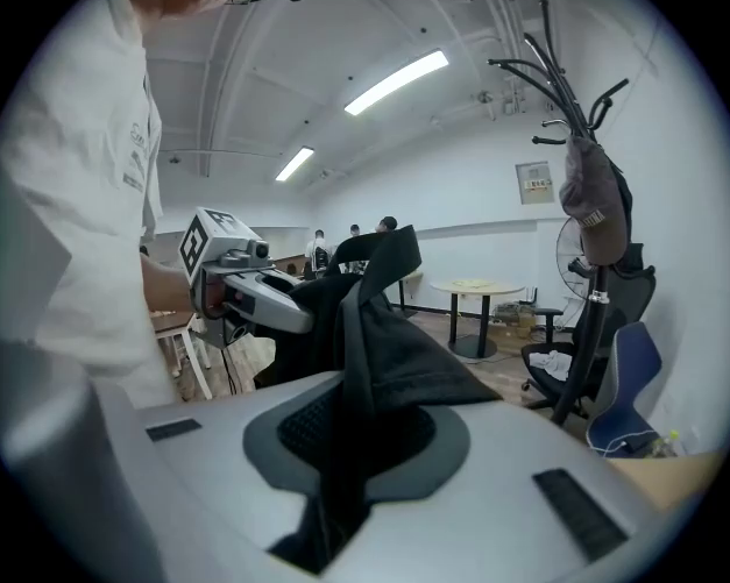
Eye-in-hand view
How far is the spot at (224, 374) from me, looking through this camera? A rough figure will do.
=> 166 centimetres
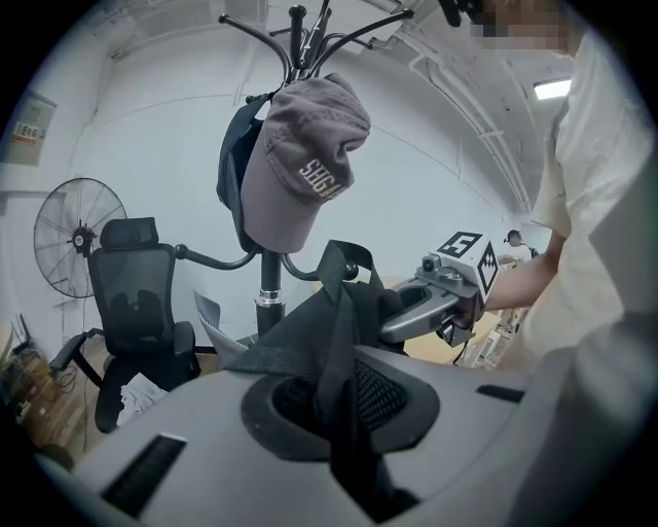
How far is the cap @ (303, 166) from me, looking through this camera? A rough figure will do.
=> 15 centimetres
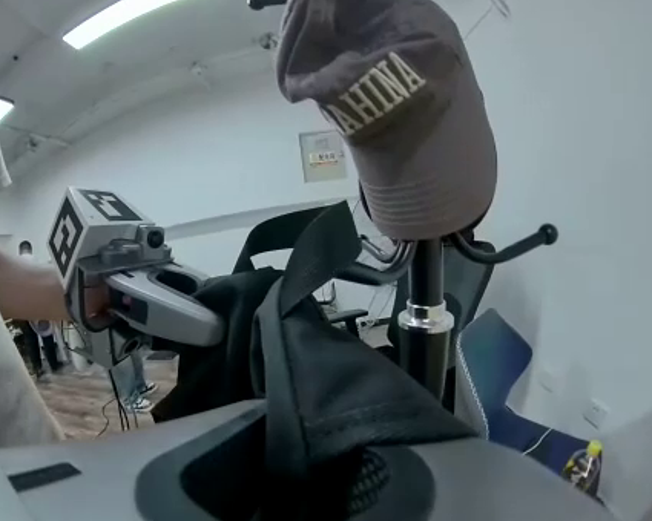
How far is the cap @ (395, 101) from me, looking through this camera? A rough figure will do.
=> 13 centimetres
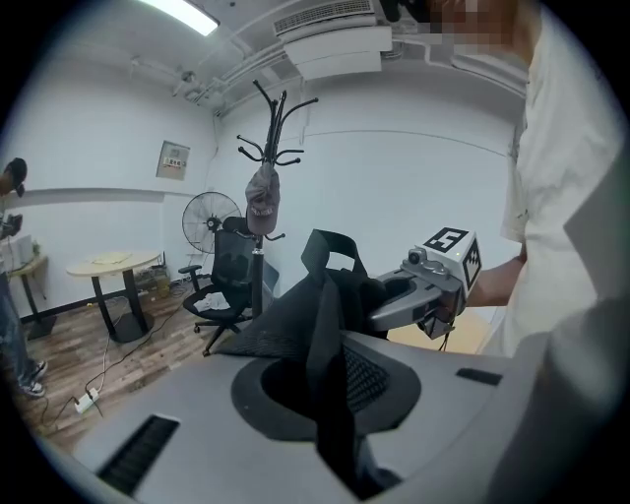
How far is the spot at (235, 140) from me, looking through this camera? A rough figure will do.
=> 186 centimetres
